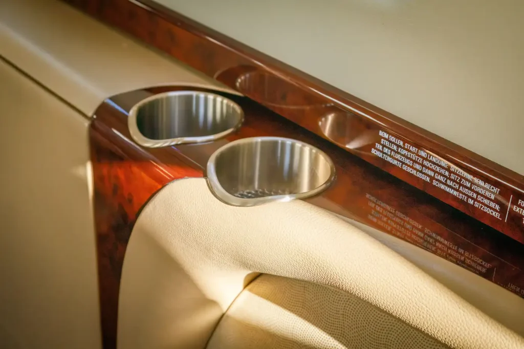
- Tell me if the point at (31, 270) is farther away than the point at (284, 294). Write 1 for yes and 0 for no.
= 1
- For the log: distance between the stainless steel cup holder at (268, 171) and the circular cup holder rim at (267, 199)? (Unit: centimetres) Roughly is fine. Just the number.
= 7
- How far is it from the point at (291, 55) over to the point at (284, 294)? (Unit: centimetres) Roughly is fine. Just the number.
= 17
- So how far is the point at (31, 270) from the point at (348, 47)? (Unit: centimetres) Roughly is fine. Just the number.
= 32
